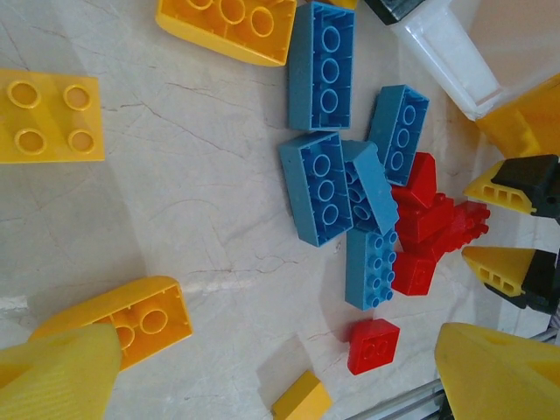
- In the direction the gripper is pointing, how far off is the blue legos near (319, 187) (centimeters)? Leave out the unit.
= 12.0
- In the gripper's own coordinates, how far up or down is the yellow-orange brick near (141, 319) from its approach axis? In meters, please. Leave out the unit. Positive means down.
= 0.042
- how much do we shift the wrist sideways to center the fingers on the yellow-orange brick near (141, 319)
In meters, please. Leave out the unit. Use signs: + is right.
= -0.062
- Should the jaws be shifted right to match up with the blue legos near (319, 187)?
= yes
